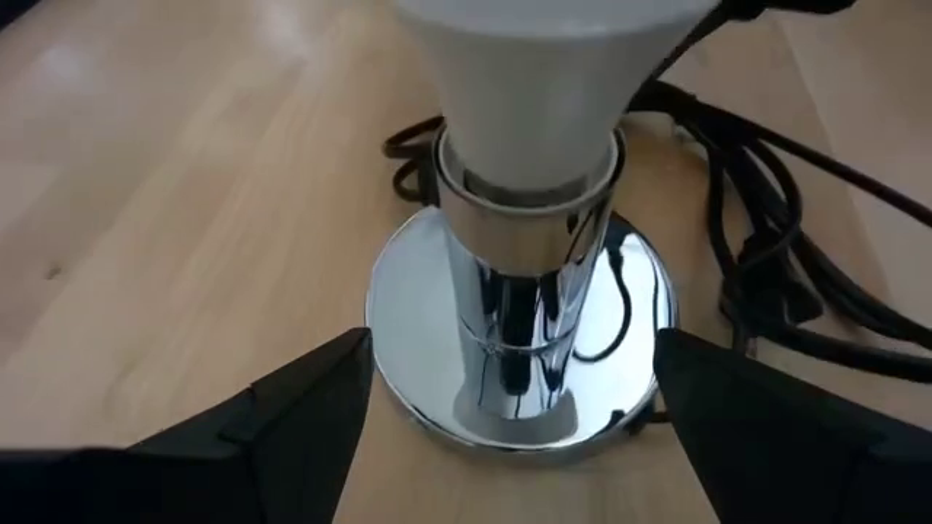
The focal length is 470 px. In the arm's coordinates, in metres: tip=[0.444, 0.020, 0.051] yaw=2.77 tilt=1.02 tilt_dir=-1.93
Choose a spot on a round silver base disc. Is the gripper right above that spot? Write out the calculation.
Round silver base disc: at (539, 438)
Where the gripper would land: (505, 438)
Gap right in the image ~ 0.012 m
Gap up in the image ~ -0.001 m
Image right, in the arm's axes = (cos(yaw), sin(yaw)) = (cos(2.77), sin(2.77)) = (-0.932, 0.363)
Image up, in the arm's axes = (-sin(yaw), cos(yaw)) = (-0.363, -0.932)
Move = gap right * image right + gap up * image up = 0.012 * (-0.932, 0.363) + (-0.001) * (-0.363, -0.932) = (-0.011, 0.005) m
Target = tip + move = (0.444, 0.020) + (-0.011, 0.005) = (0.433, 0.025) m
Distance to move = sqrt((-0.011)**2 + 0.005**2) = 0.012 m
Lined up (within 0.02 m)? 0.012 < 0.02, so yes
